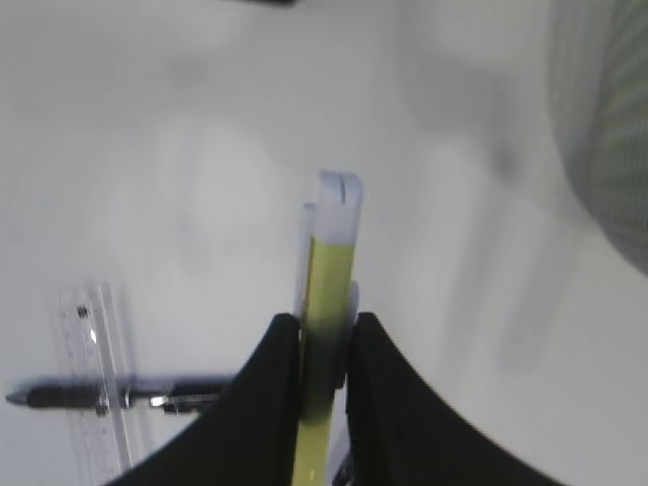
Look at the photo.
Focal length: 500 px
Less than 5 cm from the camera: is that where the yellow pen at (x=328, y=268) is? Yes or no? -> no
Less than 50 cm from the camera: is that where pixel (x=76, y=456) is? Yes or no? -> yes
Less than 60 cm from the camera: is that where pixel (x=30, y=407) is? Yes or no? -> yes
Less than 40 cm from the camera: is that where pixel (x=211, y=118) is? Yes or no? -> yes
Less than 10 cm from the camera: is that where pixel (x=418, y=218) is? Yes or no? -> no
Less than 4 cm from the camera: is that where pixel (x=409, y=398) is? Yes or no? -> no
